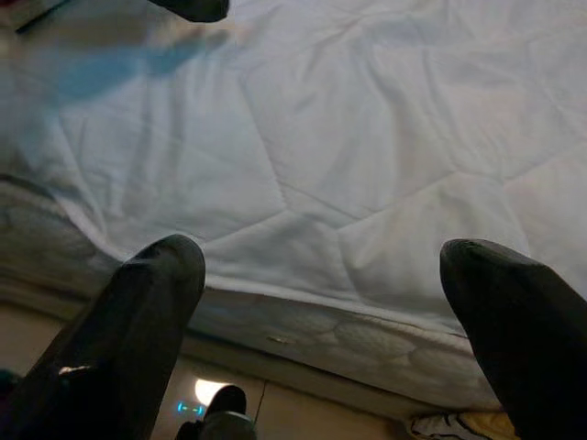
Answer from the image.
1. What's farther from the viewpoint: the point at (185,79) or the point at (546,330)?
point at (185,79)
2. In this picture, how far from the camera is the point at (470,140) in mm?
236
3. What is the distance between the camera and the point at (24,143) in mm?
235
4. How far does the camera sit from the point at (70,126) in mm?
227
